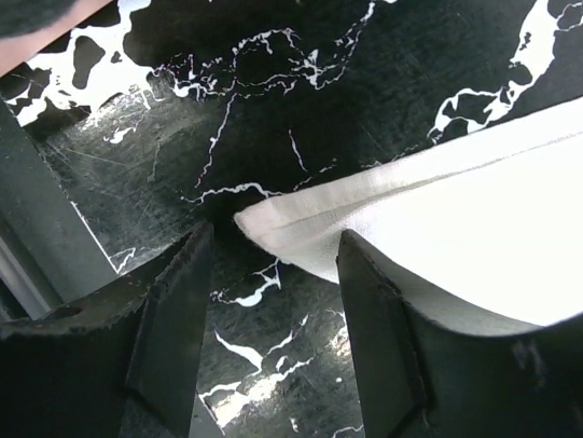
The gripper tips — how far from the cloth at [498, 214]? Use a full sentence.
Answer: The distance from the fingertips to the cloth at [498, 214] is 3.4 in.
